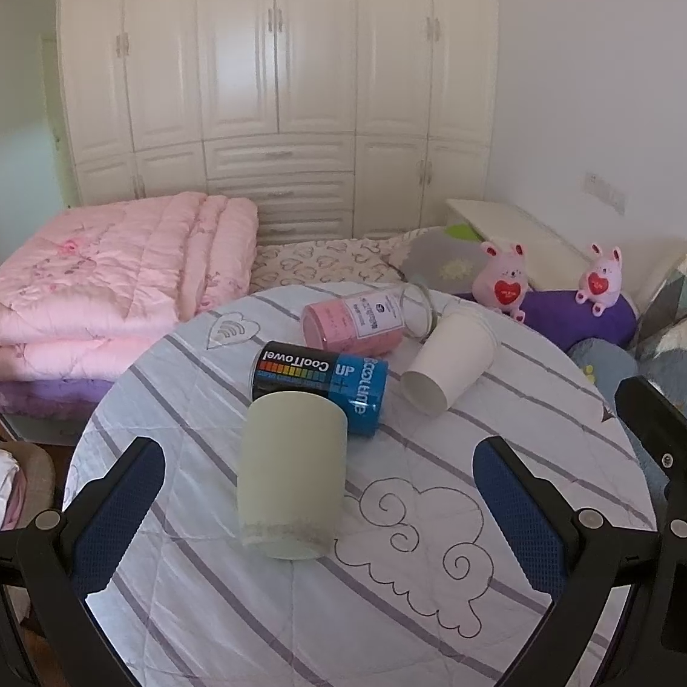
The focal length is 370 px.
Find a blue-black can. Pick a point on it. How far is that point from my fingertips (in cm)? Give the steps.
Where the fingertips would meet: at (315, 429), depth ≈ 13.1 cm
Blue-black can: at (353, 381), depth ≈ 28.7 cm
Ahead = object depth − fingertip depth = 28.7 − 13.1 = 15.6 cm
Right of the fingertips ≈ 2.9 cm
Down from the fingertips ≈ 0.3 cm
Distance = √(ahead² + right² + down²) = √(15.6² + 2.9² + 0.3²) = 15.9 cm
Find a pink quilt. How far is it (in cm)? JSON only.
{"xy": [104, 279], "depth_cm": 86.9}
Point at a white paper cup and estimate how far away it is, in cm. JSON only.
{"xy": [295, 435], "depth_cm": 23.4}
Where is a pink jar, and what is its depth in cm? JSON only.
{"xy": [370, 323], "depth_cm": 35.3}
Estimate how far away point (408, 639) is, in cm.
17.2
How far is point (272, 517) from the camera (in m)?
0.198
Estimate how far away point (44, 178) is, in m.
2.063
